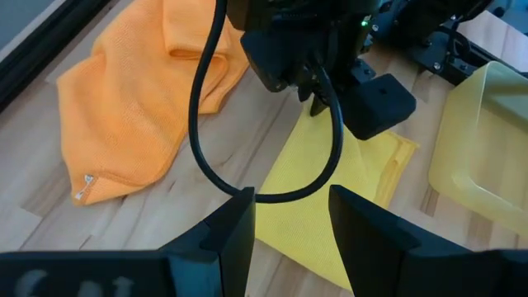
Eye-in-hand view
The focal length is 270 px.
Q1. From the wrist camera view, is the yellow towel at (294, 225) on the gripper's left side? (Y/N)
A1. N

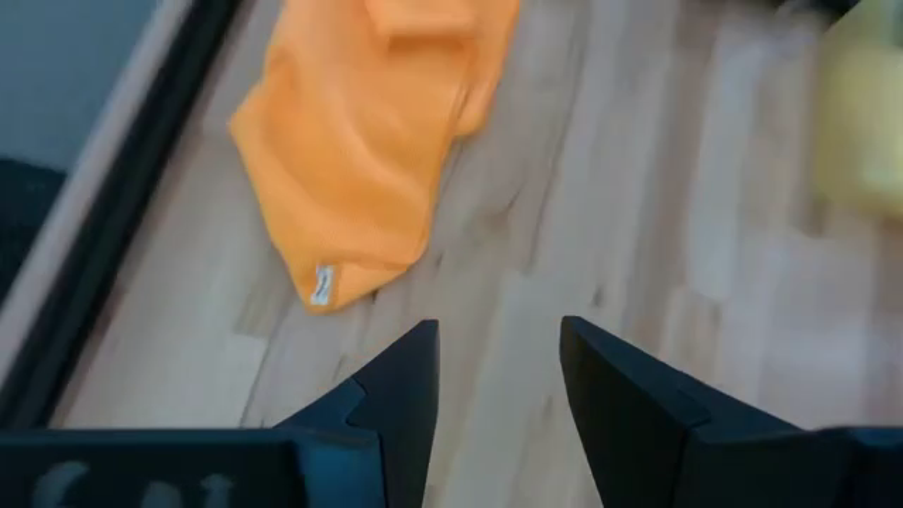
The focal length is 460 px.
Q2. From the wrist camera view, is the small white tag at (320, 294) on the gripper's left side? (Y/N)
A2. Y

